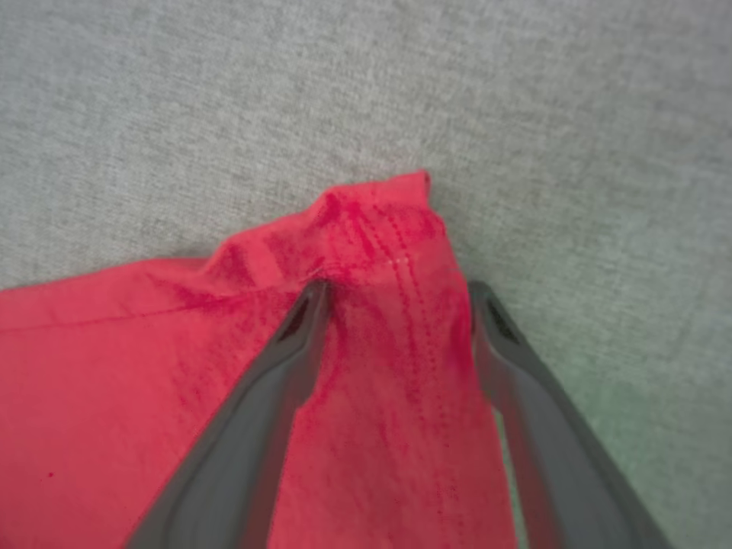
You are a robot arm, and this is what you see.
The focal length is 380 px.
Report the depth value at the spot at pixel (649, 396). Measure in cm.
8.8 cm
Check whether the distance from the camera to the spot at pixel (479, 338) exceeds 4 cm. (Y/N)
Y
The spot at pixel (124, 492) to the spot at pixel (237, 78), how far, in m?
0.134 m
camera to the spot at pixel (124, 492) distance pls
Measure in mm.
125 mm
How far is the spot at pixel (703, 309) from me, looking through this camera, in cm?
8.2 cm
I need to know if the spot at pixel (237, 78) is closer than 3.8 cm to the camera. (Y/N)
N
